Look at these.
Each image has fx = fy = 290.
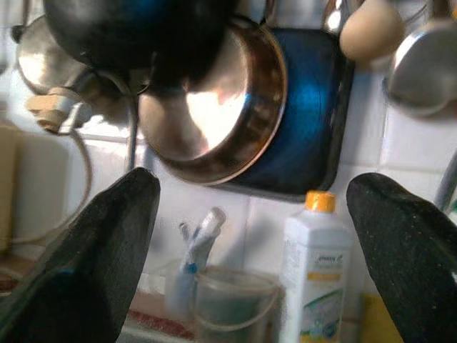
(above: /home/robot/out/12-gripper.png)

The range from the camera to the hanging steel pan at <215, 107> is 40.4 centimetres.
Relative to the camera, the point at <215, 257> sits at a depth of 49.1 centimetres.
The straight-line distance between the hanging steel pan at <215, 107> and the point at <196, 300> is 26.6 centimetres.
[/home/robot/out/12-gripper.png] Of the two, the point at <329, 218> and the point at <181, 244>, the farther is the point at <181, 244>.
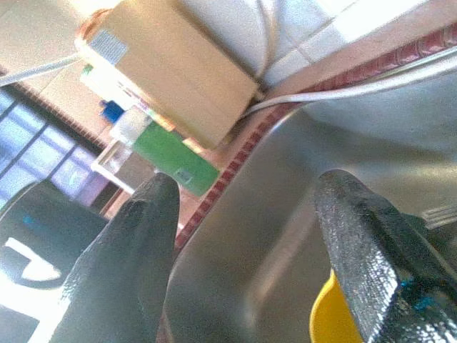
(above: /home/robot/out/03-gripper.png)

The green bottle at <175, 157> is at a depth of 44.2 centimetres.
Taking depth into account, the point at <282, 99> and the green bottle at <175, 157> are 18.1 centimetres apart.
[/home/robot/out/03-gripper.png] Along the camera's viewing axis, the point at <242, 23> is 44.3 centimetres out.
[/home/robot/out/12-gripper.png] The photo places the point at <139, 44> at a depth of 36.9 centimetres.
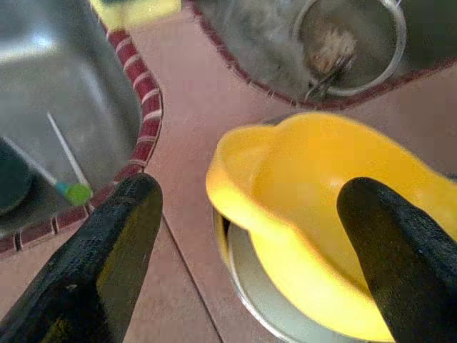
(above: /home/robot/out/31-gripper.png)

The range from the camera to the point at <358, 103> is 24.9 centimetres.
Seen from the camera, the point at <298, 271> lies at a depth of 10.7 centimetres.
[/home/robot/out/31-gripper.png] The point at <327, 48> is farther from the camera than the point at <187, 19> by 23.6 centimetres.
